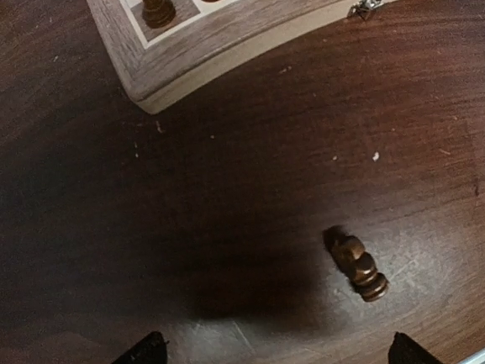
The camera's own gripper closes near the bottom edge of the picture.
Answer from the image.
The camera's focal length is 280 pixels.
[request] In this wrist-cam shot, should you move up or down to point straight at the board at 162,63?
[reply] Up.
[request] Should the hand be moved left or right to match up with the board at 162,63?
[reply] Left.
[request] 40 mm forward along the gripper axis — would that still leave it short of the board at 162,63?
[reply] Yes.
